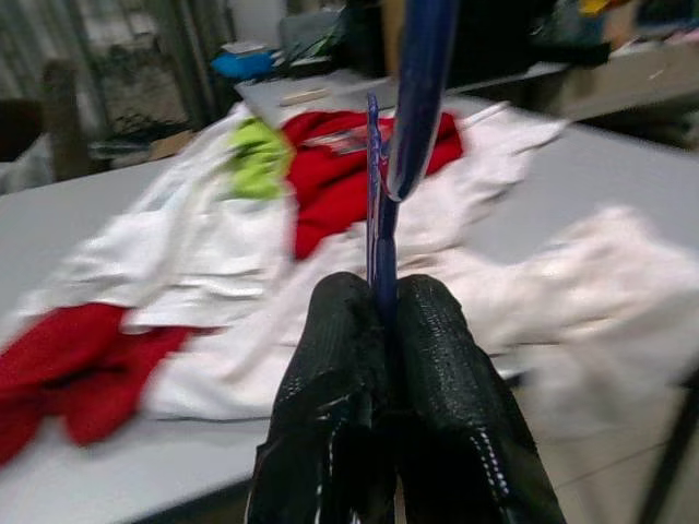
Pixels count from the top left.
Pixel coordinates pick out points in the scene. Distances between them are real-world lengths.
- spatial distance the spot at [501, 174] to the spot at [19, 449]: 48 cm.
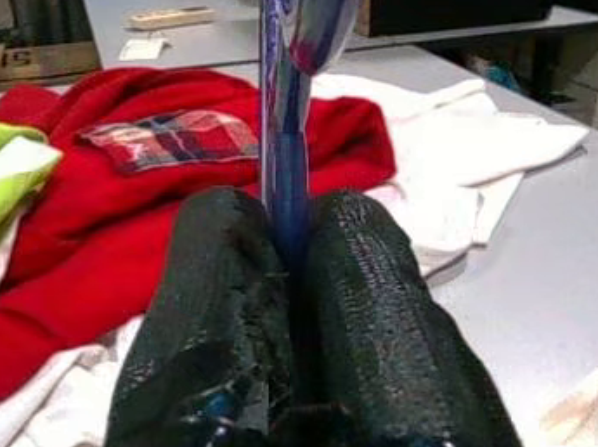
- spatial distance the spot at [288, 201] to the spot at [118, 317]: 24 cm.
